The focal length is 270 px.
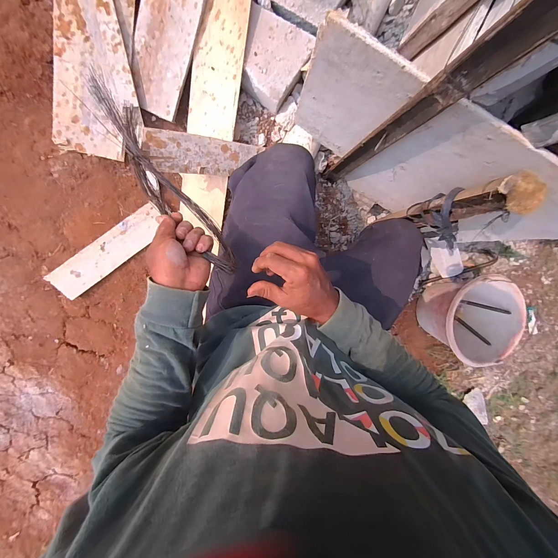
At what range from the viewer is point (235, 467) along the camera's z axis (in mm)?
192

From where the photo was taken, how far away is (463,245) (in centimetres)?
99.0

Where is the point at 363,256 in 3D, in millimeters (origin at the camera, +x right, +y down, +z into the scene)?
(176, -47, 556)

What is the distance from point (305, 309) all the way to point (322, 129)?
387 mm

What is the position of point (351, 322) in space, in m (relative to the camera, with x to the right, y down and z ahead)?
(0.098, 0.059, 0.363)

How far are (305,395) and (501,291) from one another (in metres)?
0.894

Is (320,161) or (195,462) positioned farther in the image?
(320,161)

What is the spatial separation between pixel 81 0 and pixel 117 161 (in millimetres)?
269

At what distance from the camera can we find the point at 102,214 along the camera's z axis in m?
0.602

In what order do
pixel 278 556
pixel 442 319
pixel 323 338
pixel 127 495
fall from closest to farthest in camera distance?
pixel 278 556
pixel 127 495
pixel 323 338
pixel 442 319

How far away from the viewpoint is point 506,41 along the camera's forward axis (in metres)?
0.225

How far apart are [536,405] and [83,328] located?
164.3 centimetres

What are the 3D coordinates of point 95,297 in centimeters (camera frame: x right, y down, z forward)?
(-44.6, 4.4, 64.9)

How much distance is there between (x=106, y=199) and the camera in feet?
1.966

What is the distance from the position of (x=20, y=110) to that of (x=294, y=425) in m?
0.738

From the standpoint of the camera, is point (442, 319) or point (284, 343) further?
point (442, 319)

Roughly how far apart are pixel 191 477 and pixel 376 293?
467 mm

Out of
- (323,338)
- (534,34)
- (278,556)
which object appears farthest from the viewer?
(323,338)

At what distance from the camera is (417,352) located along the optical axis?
0.979 m

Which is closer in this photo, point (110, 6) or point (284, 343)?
point (284, 343)

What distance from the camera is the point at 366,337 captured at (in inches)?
14.39

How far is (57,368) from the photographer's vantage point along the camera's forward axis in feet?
2.275

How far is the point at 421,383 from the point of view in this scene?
37.4 cm
